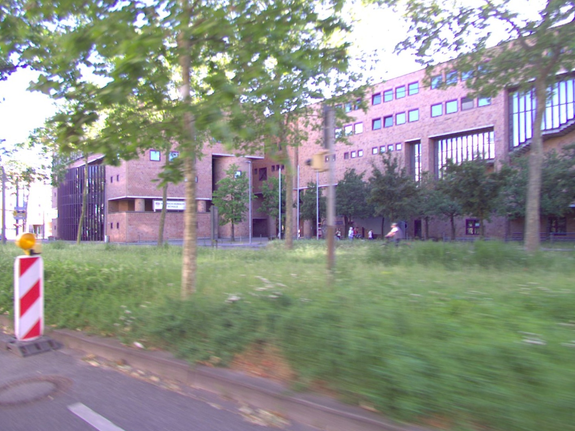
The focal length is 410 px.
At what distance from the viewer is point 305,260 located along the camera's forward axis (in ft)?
51.6

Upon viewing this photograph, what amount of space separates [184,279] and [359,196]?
116 ft

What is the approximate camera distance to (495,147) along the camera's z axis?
44.3 meters

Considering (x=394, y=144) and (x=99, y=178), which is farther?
(x=99, y=178)

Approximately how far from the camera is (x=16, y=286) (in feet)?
25.1

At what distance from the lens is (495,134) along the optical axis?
44.3 meters

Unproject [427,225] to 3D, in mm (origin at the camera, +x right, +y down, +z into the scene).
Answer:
(16905, 1196, 49570)

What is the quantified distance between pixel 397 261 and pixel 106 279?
996 cm

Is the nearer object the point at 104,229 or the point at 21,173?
the point at 21,173

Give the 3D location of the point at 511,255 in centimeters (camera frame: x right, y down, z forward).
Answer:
(677, 120, 1250)

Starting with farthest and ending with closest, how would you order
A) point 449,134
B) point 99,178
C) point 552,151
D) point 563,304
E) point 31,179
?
1. point 99,178
2. point 449,134
3. point 552,151
4. point 31,179
5. point 563,304

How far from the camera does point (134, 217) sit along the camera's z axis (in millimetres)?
55184

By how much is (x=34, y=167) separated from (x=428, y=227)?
39802 mm

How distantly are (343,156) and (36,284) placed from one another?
177 feet

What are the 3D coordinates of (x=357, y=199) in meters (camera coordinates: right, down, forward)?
(7.09, -1.58, 41.74)

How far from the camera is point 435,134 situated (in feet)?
162

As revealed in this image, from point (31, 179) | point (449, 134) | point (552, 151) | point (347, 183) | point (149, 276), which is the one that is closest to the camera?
point (149, 276)

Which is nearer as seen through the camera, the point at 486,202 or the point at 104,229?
the point at 486,202

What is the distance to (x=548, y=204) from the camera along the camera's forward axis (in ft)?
101

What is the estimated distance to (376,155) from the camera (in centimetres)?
5520

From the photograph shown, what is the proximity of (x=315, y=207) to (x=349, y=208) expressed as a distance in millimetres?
6339

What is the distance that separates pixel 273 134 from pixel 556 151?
1880 inches

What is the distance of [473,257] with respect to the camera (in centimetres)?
1307
